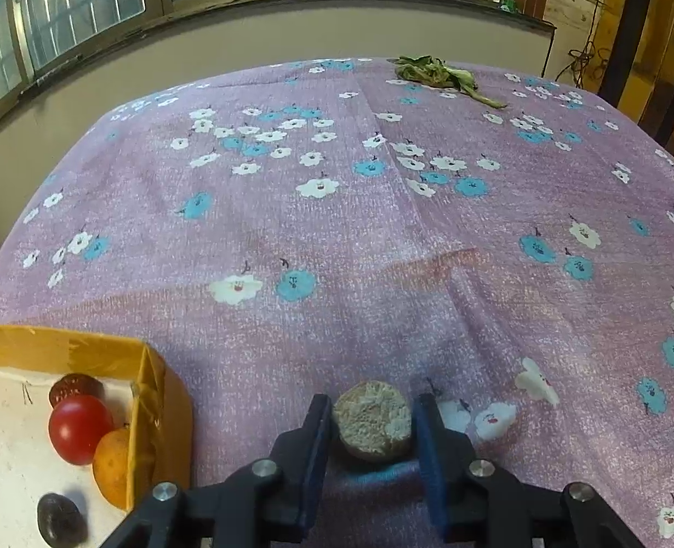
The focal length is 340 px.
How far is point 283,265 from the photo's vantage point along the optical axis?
17.4cm

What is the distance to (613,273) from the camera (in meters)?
0.163

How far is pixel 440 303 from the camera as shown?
0.152 m

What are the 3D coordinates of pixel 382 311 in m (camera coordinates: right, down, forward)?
(0.021, 0.017, 0.152)

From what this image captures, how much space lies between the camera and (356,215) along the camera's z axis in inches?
7.76

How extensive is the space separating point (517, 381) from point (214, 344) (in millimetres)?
136

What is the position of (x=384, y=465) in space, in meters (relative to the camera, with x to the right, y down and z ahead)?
(0.016, 0.068, 0.106)

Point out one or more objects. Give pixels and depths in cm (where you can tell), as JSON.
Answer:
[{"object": "dark round fruit", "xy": [62, 521]}, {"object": "purple flowered cloth", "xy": [377, 224], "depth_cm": 19.0}, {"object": "orange", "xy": [114, 468], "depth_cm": 8.3}, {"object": "round tan slice", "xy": [372, 422], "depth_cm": 10.6}, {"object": "red tomato", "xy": [79, 428]}, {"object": "yellow-walled box", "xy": [155, 378], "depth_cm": 9.8}]

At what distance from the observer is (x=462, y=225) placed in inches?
7.36

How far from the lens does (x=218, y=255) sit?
0.599 feet

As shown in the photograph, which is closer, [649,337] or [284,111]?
[649,337]

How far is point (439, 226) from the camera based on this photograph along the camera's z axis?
18.5 cm

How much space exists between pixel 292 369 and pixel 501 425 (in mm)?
89

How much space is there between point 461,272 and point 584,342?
75mm

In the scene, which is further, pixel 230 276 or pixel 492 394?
pixel 230 276

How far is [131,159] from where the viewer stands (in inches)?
10.68

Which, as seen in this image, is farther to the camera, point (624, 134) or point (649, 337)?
point (624, 134)

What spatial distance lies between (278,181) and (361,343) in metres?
0.137
